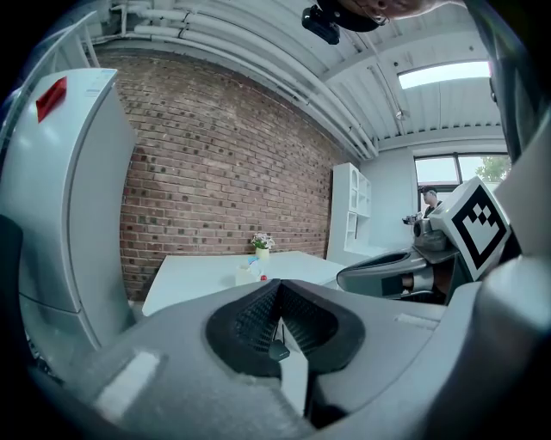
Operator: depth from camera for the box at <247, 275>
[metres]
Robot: 0.50 meters.
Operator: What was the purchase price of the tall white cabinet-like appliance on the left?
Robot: The photo does not show what it cost, so I cannot tell.
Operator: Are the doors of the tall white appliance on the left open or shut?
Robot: The doors appear to be shut.
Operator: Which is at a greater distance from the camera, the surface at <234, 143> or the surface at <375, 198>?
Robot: The surface at <375, 198>.
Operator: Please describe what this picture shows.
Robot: A wide-angle view over a dark gripper shows a room with a brick wall, a white table with flowers on it, a tall white appliance on the left, and white shelving and a window on the right.
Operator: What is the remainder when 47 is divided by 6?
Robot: The remainder is 5.
